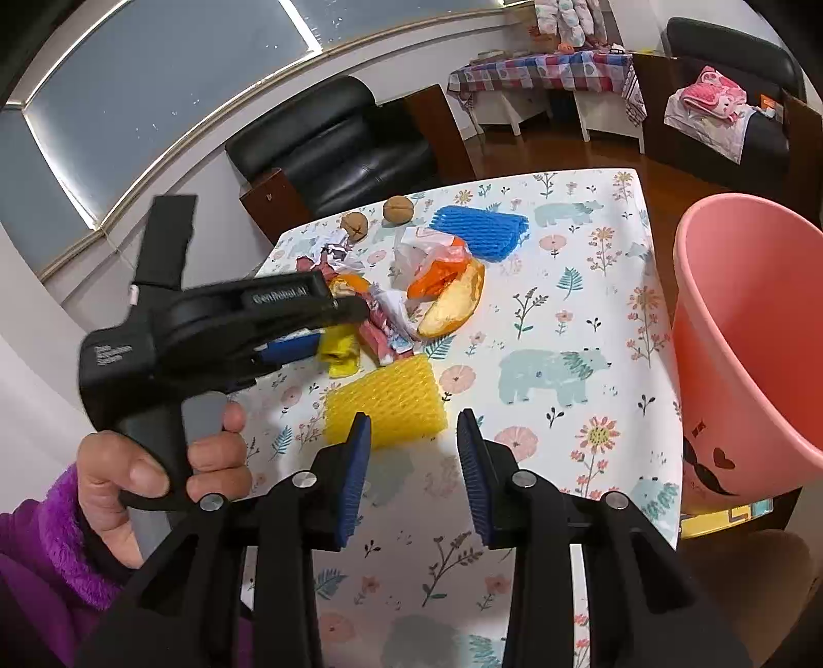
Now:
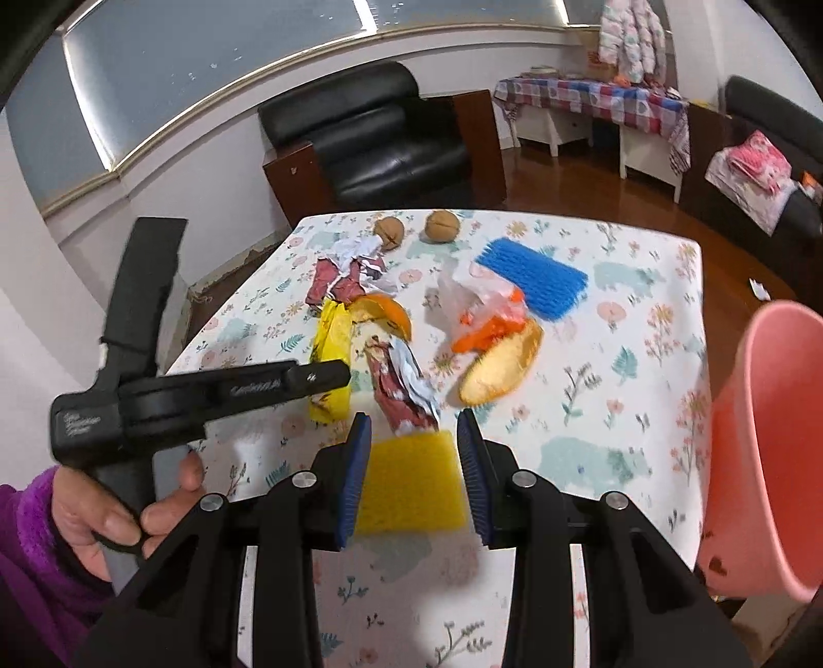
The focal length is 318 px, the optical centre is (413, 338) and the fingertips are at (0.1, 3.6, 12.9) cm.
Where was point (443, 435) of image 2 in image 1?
[416, 362]
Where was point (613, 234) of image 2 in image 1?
[550, 180]
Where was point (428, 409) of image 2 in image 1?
[397, 349]
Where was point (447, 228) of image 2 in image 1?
[402, 210]
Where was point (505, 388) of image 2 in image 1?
[459, 319]
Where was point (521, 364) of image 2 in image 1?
[472, 298]
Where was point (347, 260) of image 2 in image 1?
[319, 251]
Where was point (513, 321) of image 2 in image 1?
[454, 262]
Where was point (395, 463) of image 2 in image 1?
[379, 392]
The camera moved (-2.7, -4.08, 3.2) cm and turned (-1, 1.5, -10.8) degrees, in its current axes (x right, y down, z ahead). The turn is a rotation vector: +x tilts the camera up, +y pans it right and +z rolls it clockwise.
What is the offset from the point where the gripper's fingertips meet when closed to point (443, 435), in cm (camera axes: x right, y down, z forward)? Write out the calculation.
Same point in image 1: (416, 362)
Lens distortion: small
With the camera's turn undone = (416, 362) rotated by (1, -1.5, 10.8) degrees = (404, 356)
Disparity in y = 356 - 435 = -79 px
Pixels from centre = 356 - 338 = 18 px
Depth = (focal length × move down - pixels from centre × move ahead) / disparity = (318 × (-4.08) - 18 × 3.2) / (-79) = (-1297.44 - 57.6) / (-79) = -1355.04 / (-79) = 17.2 cm
Right of the camera ≈ 1.7 cm
Down from the camera ≈ 5.5 cm
From the fingertips = (right, down, depth) - fingertips = (1.7, 5.5, 17.2) - (0.1, 3.6, 12.9) = (1.6, 1.9, 4.3) cm
If I closed now, would that point be between the fingertips? no
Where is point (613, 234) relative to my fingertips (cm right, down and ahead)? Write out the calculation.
Same point in image 1: (550, 180)
Lens distortion: too large to triangulate
Estimated depth ≈ 24.5 cm
Right of the camera ≈ 19.0 cm
Down from the camera ≈ -9.8 cm
From the fingertips = (right, down, depth) - fingertips = (19.0, -9.8, 24.5) - (0.1, 3.6, 12.9) = (18.9, -13.4, 11.6) cm
If I closed now, would that point be between the fingertips? no
